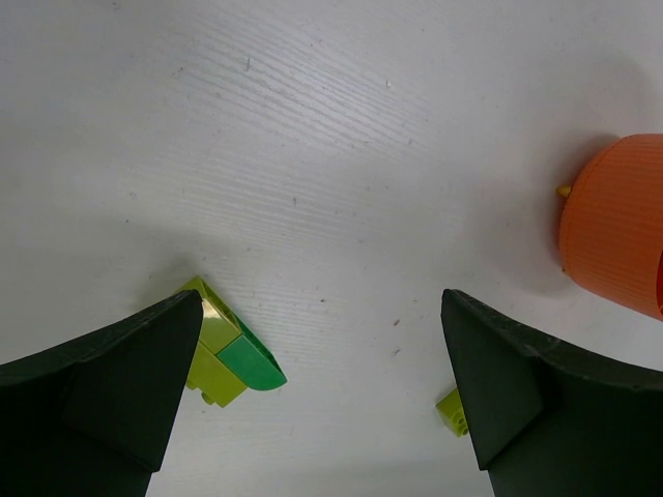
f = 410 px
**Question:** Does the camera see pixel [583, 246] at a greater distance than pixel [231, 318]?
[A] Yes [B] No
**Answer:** A

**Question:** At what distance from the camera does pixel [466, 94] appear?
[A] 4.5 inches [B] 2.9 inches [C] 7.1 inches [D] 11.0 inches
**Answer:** D

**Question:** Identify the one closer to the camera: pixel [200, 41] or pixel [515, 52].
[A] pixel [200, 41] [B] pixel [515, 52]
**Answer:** A

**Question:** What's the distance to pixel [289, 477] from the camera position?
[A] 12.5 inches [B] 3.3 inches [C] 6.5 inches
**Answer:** A

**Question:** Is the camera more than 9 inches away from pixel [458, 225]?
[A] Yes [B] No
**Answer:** A

